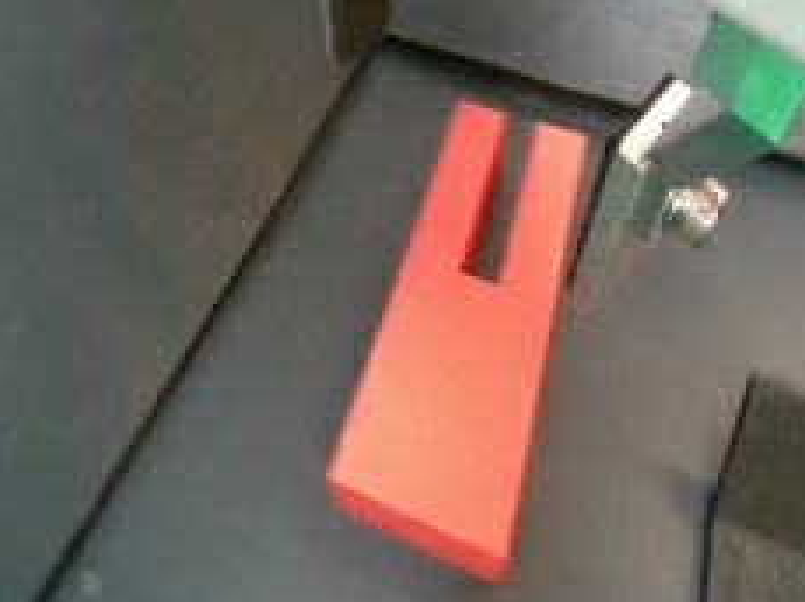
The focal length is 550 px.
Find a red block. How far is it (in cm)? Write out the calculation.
Location: (435, 435)
Opposite edges: (386, 308), (545, 361)
Size in the image = sqrt((545 - 386)**2 + (361 - 308)**2) = 168 px
Real size ~ 6.2 cm
Depth = focal length * real size / size in the image = 550 * 6.2 / 168 = 20.3 cm
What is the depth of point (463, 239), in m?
0.23
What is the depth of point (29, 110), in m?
0.20
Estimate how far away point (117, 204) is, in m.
0.22
